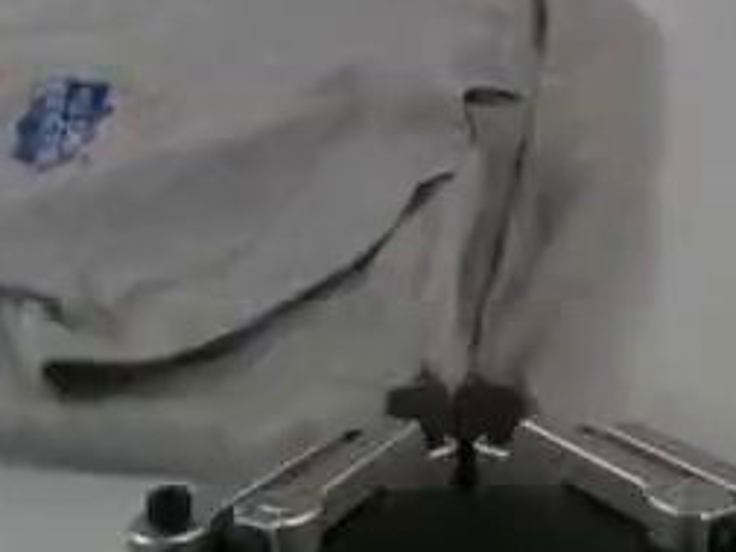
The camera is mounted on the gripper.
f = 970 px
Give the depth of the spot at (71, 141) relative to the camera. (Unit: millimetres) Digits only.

367

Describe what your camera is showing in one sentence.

A pale grey fabric item with dark edging and a small blue printed mark lies on a light surface, with the dark-tipped metal fingers of a gripper at its lower edge.

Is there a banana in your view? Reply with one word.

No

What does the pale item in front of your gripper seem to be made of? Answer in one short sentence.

It seems to be made of fabric.

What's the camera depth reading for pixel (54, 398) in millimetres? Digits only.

271

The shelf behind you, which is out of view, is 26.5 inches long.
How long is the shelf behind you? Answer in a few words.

26.5 inches

